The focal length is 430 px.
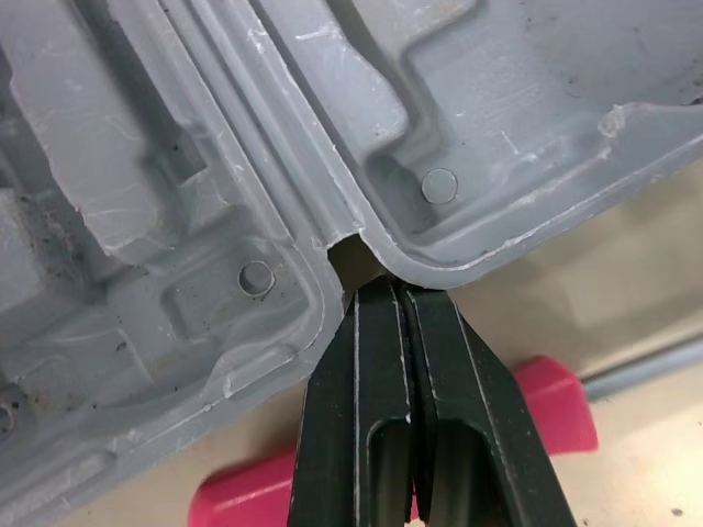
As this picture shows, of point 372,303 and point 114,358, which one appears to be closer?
point 372,303

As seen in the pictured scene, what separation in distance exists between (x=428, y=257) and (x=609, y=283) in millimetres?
54

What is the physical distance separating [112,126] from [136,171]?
1.1cm

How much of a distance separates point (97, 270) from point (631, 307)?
0.139 meters

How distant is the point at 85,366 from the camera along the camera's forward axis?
0.375 feet

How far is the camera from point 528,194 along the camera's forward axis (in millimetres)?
87

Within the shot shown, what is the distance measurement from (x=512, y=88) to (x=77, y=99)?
100 millimetres

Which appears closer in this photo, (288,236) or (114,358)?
(288,236)

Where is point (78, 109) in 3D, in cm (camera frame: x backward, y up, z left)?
(-9.6, 3.5, 6.1)

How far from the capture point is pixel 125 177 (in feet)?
0.318

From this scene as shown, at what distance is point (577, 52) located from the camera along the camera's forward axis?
0.097 meters

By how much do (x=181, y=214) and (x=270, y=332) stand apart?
0.120ft

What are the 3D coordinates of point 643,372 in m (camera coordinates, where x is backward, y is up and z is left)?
(-0.109, -0.028, -0.075)

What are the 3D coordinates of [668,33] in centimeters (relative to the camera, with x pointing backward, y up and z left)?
(-9.3, 5.0, -6.9)

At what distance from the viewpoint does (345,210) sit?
0.083 meters

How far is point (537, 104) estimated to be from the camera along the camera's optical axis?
0.328 feet

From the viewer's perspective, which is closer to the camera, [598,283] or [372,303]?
[372,303]

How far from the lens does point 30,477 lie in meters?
0.099

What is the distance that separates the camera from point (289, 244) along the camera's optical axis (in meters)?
0.083

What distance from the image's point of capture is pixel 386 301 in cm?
8.1

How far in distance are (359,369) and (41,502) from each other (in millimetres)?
86
